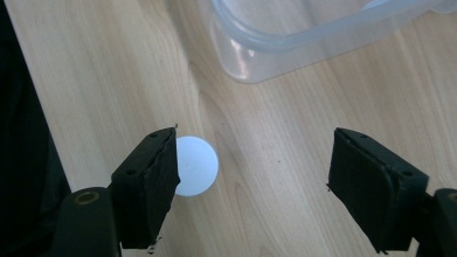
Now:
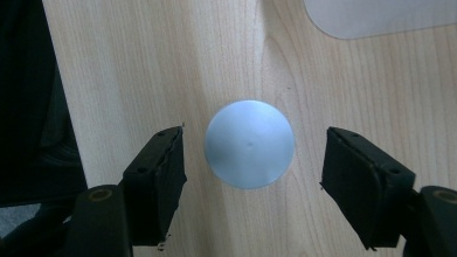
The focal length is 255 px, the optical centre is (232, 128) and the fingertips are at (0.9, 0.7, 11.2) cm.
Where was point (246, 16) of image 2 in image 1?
[182, 82]
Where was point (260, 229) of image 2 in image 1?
[224, 236]
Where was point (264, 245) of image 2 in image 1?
[231, 249]
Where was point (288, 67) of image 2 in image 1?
[219, 109]
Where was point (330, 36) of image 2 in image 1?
[243, 83]
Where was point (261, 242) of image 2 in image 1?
[228, 246]
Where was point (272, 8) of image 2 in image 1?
[199, 73]
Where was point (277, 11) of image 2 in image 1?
[203, 73]
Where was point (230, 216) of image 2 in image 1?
[200, 229]
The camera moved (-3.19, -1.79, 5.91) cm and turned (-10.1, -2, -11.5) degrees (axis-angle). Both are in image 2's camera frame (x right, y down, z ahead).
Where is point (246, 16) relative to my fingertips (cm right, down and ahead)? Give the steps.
In image 1: (182, 82)
Lens distortion: small
Corrected for the turn = (182, 82) rotated by (10.1, 2, 11.5) degrees = (204, 25)
Disparity in x = 204 - 246 = -42 px
Pixels from centre = 204 - 232 = -28 px
Depth = (focal length * move right - pixels from centre * move ahead) / disparity = (255 * (-3.19) - (-28) * 5.91) / (-42) = (-813.45 - (-165.48)) / (-42) = -647.97 / (-42) = 15.4 cm
Right of the camera = (x - centre x) * depth / focal length = (246 - 232) * 15.4 / 255 = 0.8 cm
Down from the camera = (y - centre y) * depth / focal length = (16 - 128) * 15.4 / 255 = -6.8 cm
From the fingertips = (right, down, depth) - fingertips = (0.8, -6.8, 15.4) - (0.9, 0.7, 11.2) = (-0.1, -7.5, 4.2) cm
Between the fingers? no
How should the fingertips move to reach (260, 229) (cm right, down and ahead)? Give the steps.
In image 1: (224, 236)
Lens distortion: small
Corrected for the turn = (224, 236) rotated by (10.1, 2, 11.5) degrees = (217, 184)
Disparity in y = 184 - 229 = -45 px
Pixels from centre = 184 - 128 = 56 px
Depth = (focal length * move down - pixels from centre * move ahead) / disparity = (255 * (-1.79) - 56 * 5.91) / (-45) = (-456.45 - 330.96) / (-45) = -787.41 / (-45) = 17.5 cm
Right of the camera = (x - centre x) * depth / focal length = (260 - 232) * 17.5 / 255 = 1.9 cm
Down from the camera = (y - centre y) * depth / focal length = (229 - 128) * 17.5 / 255 = 6.9 cm
From the fingertips = (right, down, depth) - fingertips = (1.9, 6.9, 17.5) - (0.9, 0.7, 11.2) = (1.0, 6.2, 6.3) cm
Between the fingers? no
